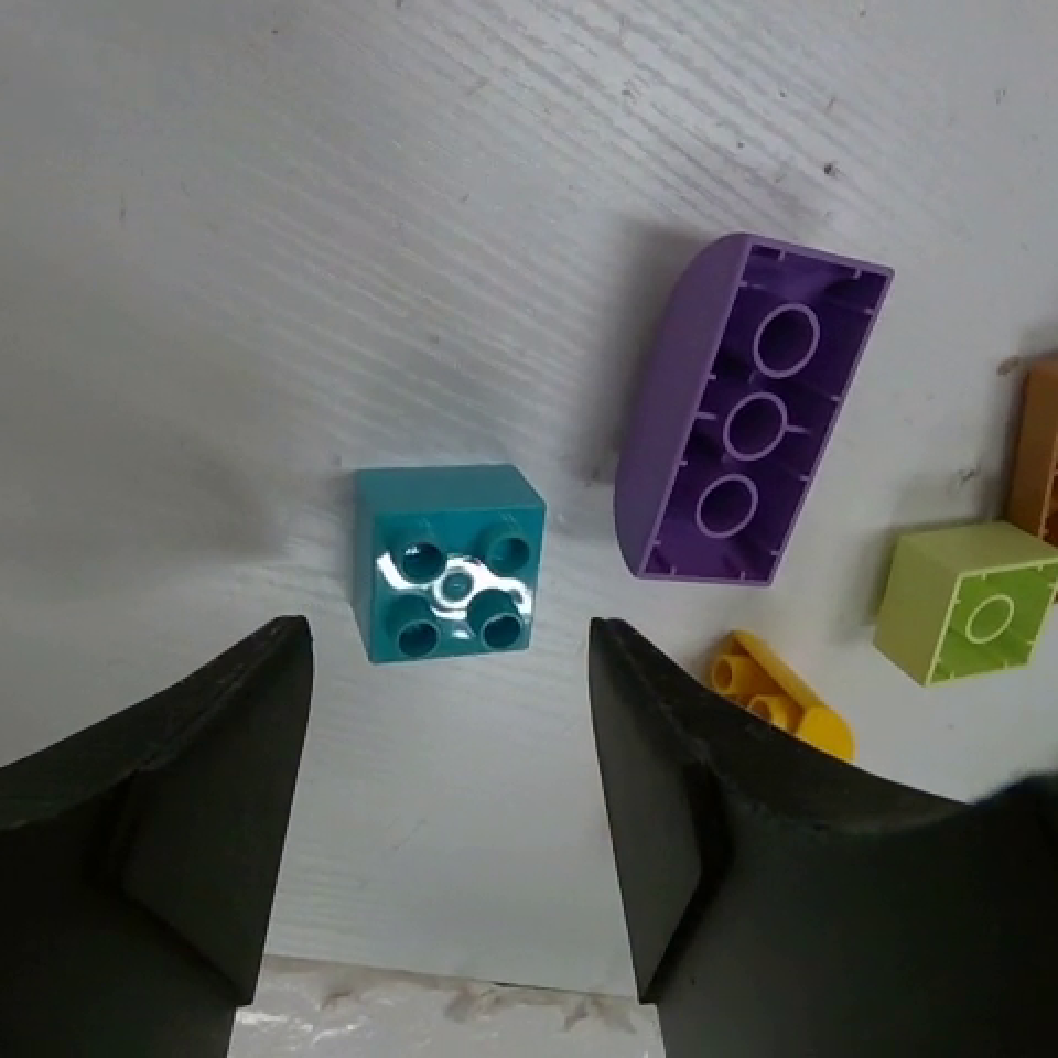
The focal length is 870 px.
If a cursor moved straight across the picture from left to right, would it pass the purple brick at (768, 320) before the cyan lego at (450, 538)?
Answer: No
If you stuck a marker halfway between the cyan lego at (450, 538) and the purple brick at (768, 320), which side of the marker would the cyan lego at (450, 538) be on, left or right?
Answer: Left
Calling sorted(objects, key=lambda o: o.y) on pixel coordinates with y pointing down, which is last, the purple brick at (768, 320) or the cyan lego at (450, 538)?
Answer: The cyan lego
